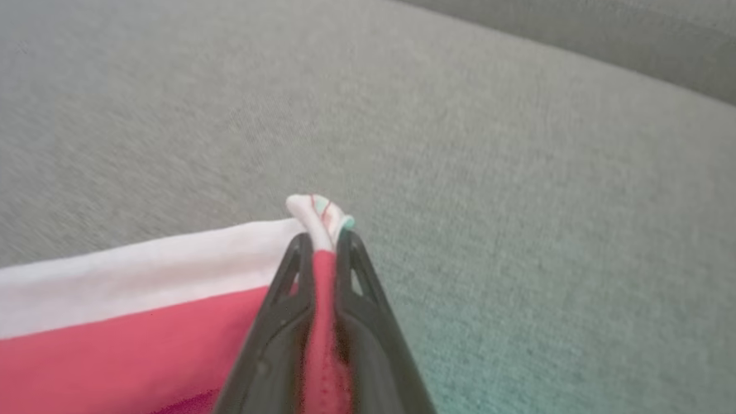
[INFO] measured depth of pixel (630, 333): 0.132 meters.
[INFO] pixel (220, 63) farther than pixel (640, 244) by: 0.039 meters.
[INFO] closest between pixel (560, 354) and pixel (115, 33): Pixel (560, 354).
